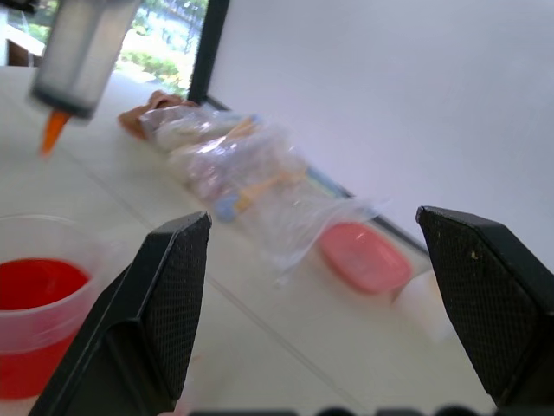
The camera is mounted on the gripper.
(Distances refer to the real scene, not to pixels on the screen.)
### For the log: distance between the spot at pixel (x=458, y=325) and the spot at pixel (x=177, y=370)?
66 mm

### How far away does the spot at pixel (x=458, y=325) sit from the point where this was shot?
81 mm

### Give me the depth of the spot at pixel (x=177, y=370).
71 mm

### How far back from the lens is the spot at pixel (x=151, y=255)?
70 mm

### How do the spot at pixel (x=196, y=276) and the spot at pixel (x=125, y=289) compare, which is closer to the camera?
the spot at pixel (x=125, y=289)

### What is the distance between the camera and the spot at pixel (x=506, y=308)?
64 mm

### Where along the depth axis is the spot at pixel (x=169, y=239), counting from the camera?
75 mm

